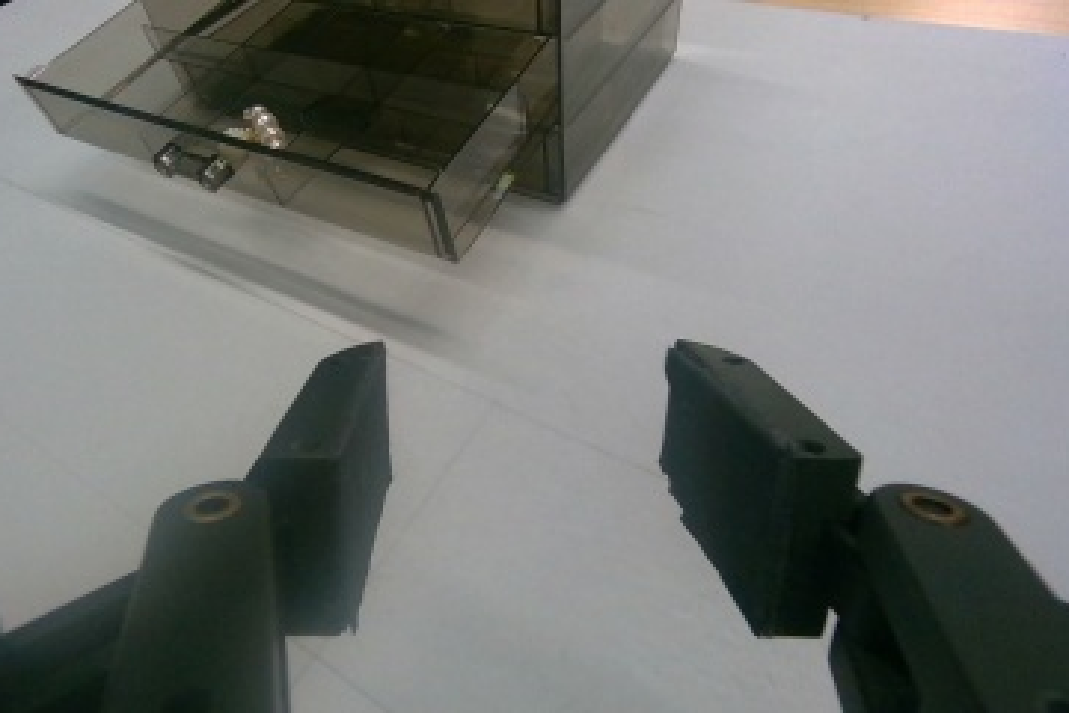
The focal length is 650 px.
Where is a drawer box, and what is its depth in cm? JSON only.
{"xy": [446, 102], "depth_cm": 26.4}
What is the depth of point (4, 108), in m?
0.40
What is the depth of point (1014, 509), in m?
0.17
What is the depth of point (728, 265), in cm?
23.7
